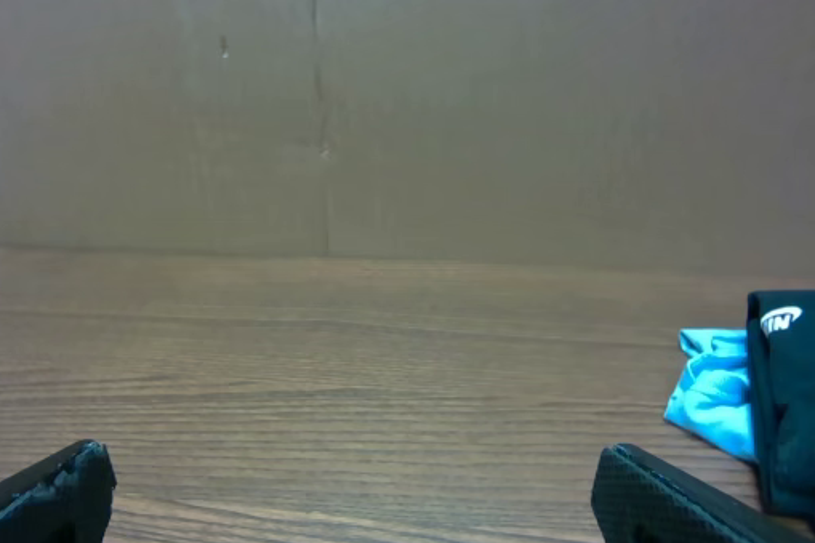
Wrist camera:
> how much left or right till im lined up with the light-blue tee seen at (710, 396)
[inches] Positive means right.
+9.8
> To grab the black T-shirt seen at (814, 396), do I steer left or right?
right
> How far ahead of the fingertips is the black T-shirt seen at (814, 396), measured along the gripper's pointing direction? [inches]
6.7
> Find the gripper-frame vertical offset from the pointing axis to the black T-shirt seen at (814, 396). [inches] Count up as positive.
-4.4
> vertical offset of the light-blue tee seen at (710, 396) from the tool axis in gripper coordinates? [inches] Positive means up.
-6.0
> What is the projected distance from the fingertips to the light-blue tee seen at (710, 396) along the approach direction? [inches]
8.8
